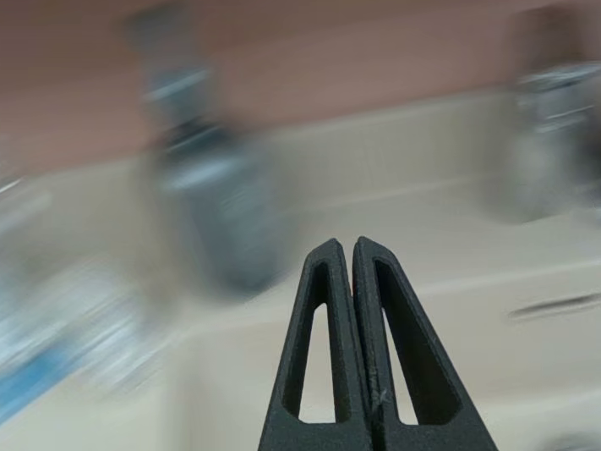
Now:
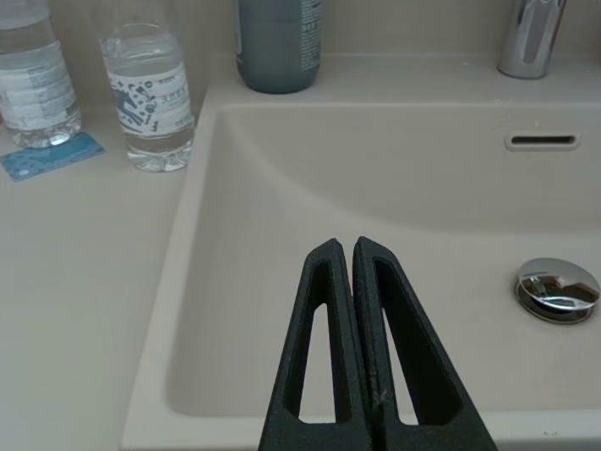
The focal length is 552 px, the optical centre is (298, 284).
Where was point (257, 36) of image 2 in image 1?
[198, 258]
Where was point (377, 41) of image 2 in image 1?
[344, 188]
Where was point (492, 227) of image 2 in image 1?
[506, 385]
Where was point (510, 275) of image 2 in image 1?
out of view
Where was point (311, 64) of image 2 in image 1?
[268, 264]
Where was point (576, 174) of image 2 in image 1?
[598, 322]
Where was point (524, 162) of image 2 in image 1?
[534, 322]
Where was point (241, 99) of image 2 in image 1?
[206, 317]
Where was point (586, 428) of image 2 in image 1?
out of view
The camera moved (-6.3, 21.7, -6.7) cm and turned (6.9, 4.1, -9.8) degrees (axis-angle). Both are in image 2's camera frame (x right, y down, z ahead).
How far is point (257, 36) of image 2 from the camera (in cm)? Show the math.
In image 1: (198, 258)
Lens distortion: small
With the camera's turn undone = (198, 258) rotated by (-6.9, -4.1, 9.8) degrees = (157, 304)
Parallax in y = 304 - 36 = 268 px
Pixels from centre = 304 - 284 = 20 px
Depth = (focal length * move down - pixels from centre * move ahead) / parallax = (552 * 21.7 - 20 * (-6.7)) / 268 = (11978.4 - (-134)) / 268 = 12112.4 / 268 = 45.2 cm
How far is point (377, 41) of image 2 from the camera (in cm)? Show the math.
In image 1: (344, 188)
Lens distortion: small
With the camera's turn undone = (344, 188) rotated by (-6.9, -4.1, 9.8) degrees = (314, 261)
Parallax in y = 261 - 41 = 220 px
Pixels from centre = 261 - 284 = -23 px
Depth = (focal length * move down - pixels from centre * move ahead) / parallax = (552 * 21.7 - (-23) * (-6.7)) / 220 = (11978.4 - 154.1) / 220 = 11824.3 / 220 = 53.7 cm
